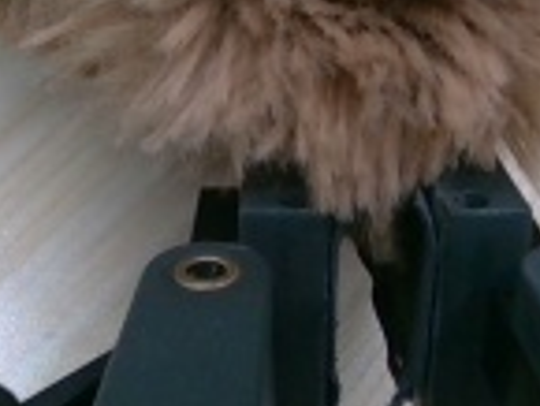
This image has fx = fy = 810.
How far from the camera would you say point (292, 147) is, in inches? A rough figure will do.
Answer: 3 inches, roughly.
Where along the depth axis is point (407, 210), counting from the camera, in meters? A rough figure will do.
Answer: It's 0.08 meters away.
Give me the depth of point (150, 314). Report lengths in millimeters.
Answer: Estimated at 67 millimeters.
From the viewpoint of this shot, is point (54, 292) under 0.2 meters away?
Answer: yes
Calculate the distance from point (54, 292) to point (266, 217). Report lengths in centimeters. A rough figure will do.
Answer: I get 6 centimeters.
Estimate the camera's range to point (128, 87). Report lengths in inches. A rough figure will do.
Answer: Around 3 inches.
